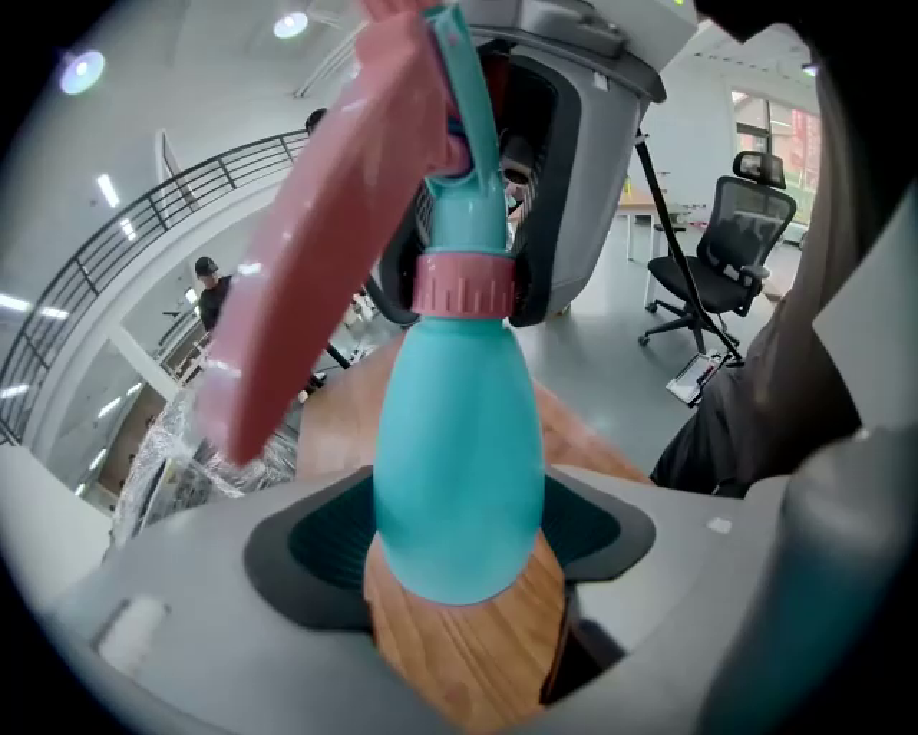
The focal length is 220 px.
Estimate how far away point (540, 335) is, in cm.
145.2
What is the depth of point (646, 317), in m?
1.174
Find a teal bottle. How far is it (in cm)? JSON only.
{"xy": [459, 475], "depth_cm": 5.6}
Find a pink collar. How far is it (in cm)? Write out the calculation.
Pixel: (462, 286)
Endpoints: (462, 318), (465, 252)
Apparent span = √((465 − 462)² + (318 − 252)²) = 66 px
Physical span ≈ 1.6 cm
Distance from the camera = focal length × physical span ÷ apparent span = 220 × 1.6 ÷ 66 = 5.3 cm
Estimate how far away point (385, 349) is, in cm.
67.0
